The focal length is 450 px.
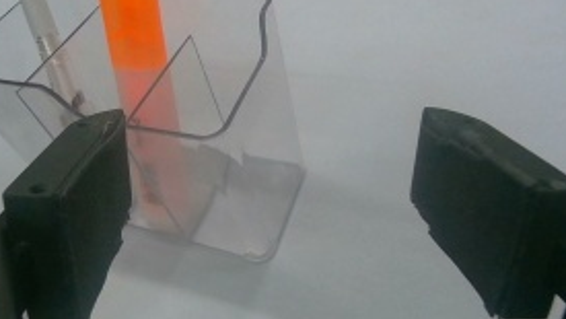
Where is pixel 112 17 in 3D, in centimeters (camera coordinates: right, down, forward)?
(-6.8, -5.6, 16.9)

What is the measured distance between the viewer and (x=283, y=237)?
0.696 ft

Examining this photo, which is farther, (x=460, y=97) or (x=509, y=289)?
(x=460, y=97)

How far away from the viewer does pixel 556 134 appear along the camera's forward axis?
0.227m

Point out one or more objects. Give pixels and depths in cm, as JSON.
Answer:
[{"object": "organizer", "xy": [258, 101], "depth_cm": 16.0}, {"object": "orange highlighter", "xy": [136, 40], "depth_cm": 17.3}]

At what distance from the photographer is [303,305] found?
19.1cm

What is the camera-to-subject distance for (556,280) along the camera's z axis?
0.077 metres

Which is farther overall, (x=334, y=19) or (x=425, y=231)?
(x=334, y=19)

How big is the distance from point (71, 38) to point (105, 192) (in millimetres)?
123

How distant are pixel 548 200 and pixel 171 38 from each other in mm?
163

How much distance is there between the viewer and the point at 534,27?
0.279 meters

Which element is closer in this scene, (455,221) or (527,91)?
(455,221)

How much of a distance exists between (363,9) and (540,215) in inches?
10.82

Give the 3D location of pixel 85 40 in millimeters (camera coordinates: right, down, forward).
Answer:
(-86, -52, 186)

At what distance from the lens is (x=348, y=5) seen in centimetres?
32.8

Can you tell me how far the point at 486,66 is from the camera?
0.265 metres

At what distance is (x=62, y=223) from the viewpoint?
6.6cm

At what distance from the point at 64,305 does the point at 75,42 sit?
0.467 ft
